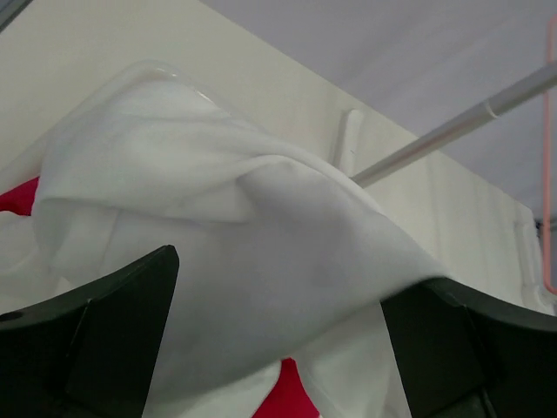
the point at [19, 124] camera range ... 0.365 m
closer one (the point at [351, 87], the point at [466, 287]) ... The point at [466, 287]
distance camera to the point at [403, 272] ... 0.115 m
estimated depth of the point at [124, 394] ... 0.099 m
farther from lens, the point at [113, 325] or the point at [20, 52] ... The point at [20, 52]
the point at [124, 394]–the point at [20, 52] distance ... 0.461 m
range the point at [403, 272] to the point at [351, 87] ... 0.617 m
